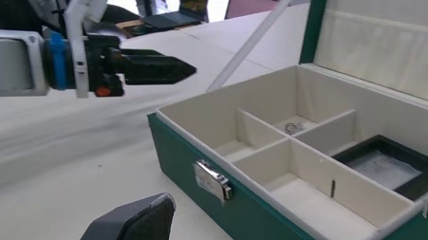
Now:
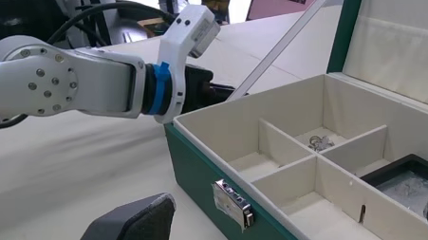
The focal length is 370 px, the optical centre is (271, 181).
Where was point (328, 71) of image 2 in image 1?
[300, 62]
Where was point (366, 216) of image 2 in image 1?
[336, 191]
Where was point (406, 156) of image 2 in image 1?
[373, 136]
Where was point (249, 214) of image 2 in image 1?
[227, 188]
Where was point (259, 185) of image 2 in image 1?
[239, 165]
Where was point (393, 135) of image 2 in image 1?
[360, 118]
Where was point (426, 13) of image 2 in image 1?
[385, 5]
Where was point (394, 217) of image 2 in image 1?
[359, 189]
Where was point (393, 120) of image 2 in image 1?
[360, 105]
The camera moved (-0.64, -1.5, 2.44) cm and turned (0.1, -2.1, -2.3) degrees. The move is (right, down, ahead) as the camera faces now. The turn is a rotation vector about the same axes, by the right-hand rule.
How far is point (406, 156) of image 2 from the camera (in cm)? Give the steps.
Match in image 1: (373, 136)
Lens distortion: small
Without the rotation = (373, 136) rotated by (-0.1, 2.1, 2.3) degrees = (389, 141)
Parallax in x = 389 - 406 = -17 px
Pixels from centre = 389 - 271 = 118 px
Depth = (focal length × move right - pixels from centre × move ahead) / parallax = (370 × (-0.64) - 118 × 2.44) / (-17) = (-236.8 - 287.92) / (-17) = -524.72 / (-17) = 30.9 cm
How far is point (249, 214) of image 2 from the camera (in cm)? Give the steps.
Match in image 1: (227, 188)
Lens distortion: small
Without the rotation = (227, 188) rotated by (-0.1, 2.1, 2.3) degrees = (240, 187)
Parallax in y = 187 - 214 = -27 px
Pixels from centre = 187 - 181 = 6 px
Depth = (focal length × move down - pixels from centre × move ahead) / parallax = (370 × (-1.5) - 6 × 2.44) / (-27) = (-555 - 14.64) / (-27) = -569.64 / (-27) = 21.1 cm
